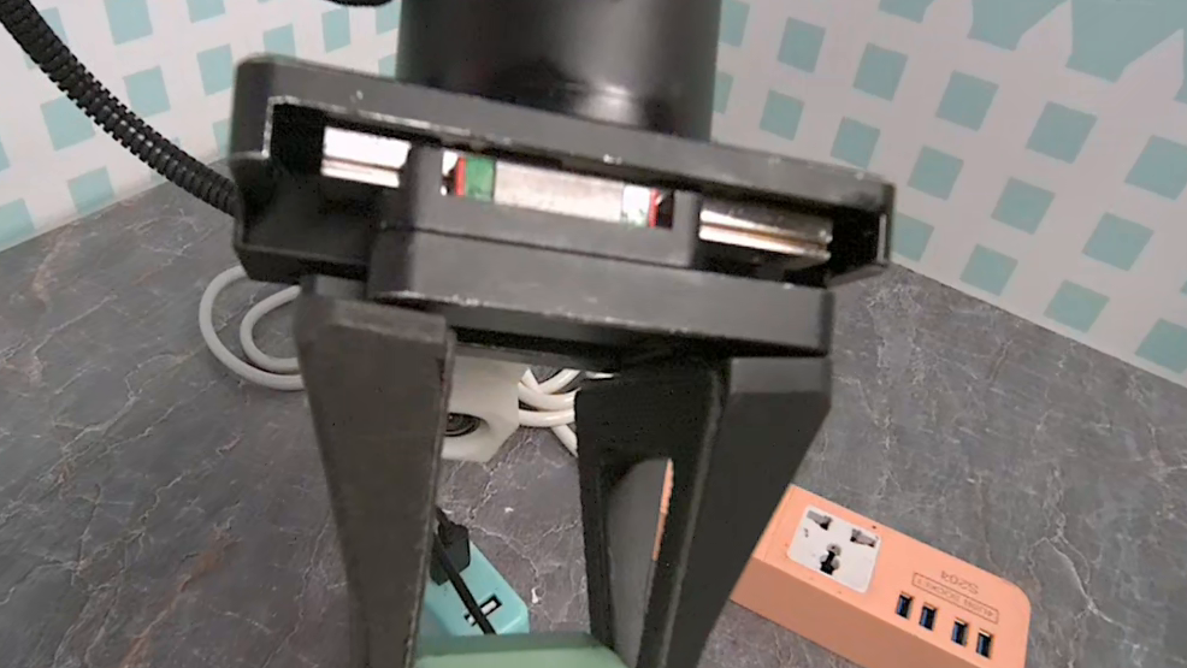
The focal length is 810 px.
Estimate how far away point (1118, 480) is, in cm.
42.9
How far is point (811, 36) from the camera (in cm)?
58.5
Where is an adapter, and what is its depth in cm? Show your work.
Position in the image: (913, 613)
Endpoints: (861, 665), (922, 543)
Span in the image = √((922 - 861)² + (665 - 543)²) = 136 px
True span ≈ 5.6 cm
Distance from the camera = focal length × true span / span in the image = 810 × 5.6 / 136 = 33.4 cm
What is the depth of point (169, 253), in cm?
51.3
